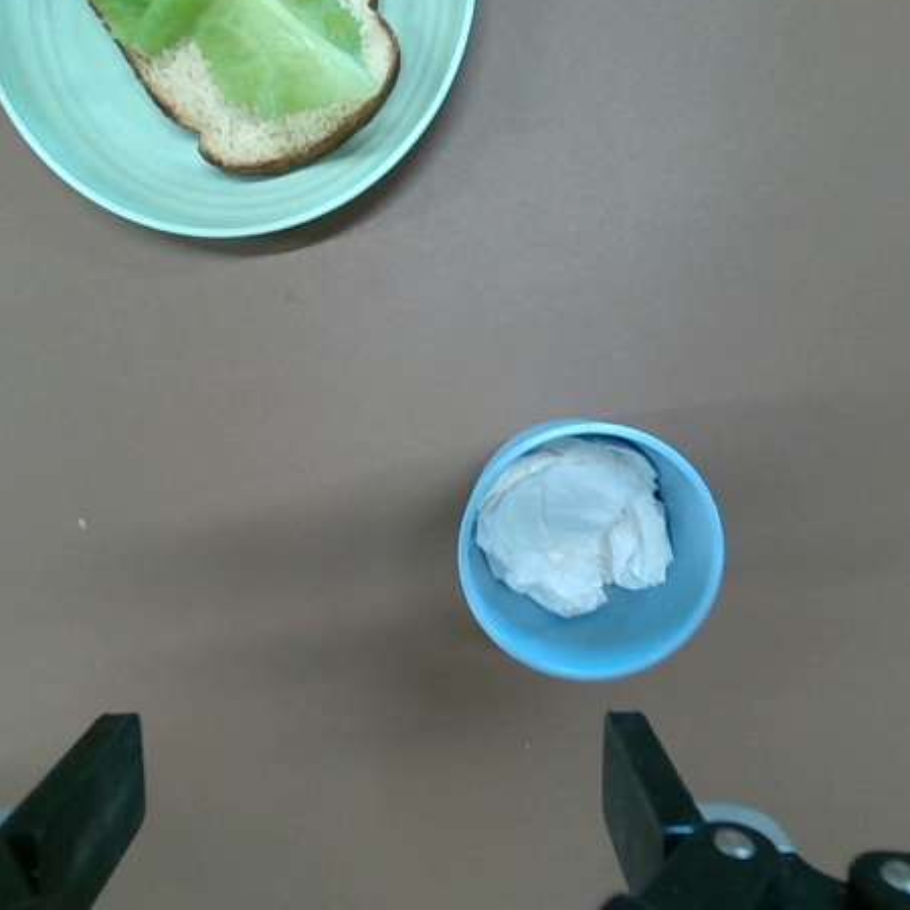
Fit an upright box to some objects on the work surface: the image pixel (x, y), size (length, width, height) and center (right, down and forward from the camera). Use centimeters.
1. blue bowl: [635, 631]; [8.2, 7.9, 9.8]; [4.4, 2.5, 29.2] cm

